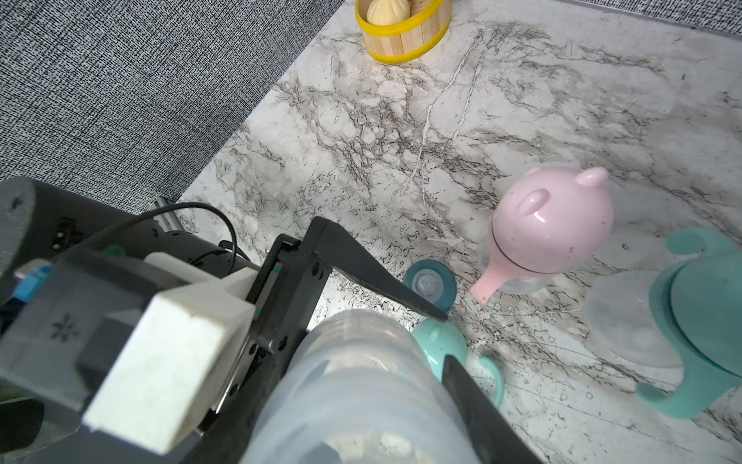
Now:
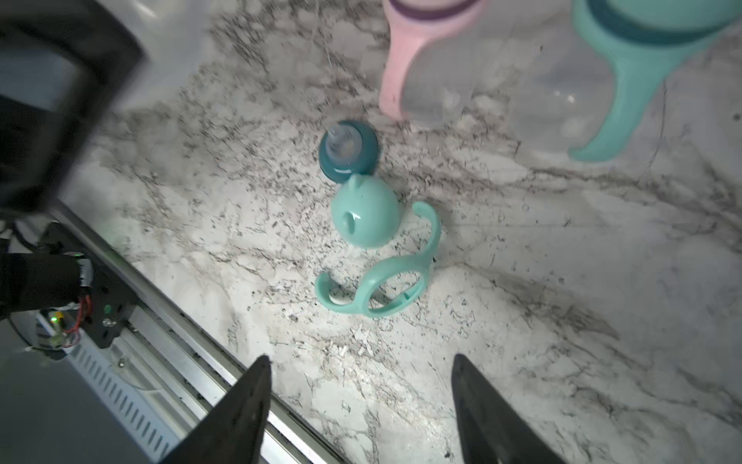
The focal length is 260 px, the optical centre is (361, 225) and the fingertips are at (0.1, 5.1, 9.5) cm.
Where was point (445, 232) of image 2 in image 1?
[506, 391]
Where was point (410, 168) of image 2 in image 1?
[481, 319]
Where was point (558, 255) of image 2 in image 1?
[618, 455]
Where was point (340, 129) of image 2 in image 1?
[427, 273]
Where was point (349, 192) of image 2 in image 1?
[429, 340]
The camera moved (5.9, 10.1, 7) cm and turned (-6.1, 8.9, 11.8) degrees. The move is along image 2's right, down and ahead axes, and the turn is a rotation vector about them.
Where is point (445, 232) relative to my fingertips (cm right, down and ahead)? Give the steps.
In image 1: (506, 391)
Lens distortion: small, but non-square pixels can throw off triangulation
Estimated depth ~ 25.8 cm
Right of the camera = (x - centre x) * depth / focal length = (445 - 361) * 25.8 / 260 = 8.3 cm
Down from the camera = (y - centre y) * depth / focal length = (232 - 225) * 25.8 / 260 = 0.7 cm
From the fingertips = (right, down, depth) - fingertips = (8.3, 0.7, 25.8) - (0.1, 5.1, 9.5) = (8.2, -4.4, 16.3) cm
Between the fingers? no
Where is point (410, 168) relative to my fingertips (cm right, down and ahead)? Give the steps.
In image 1: (481, 319)
Lens distortion: small, but non-square pixels can throw off triangulation
Estimated depth ~ 27.6 cm
Right of the camera ~ 5.2 cm
Down from the camera ~ -5.6 cm
From the fingertips = (right, down, depth) - fingertips = (5.2, -5.6, 27.6) - (0.1, 5.1, 9.5) = (5.1, -10.7, 18.1) cm
Between the fingers? no
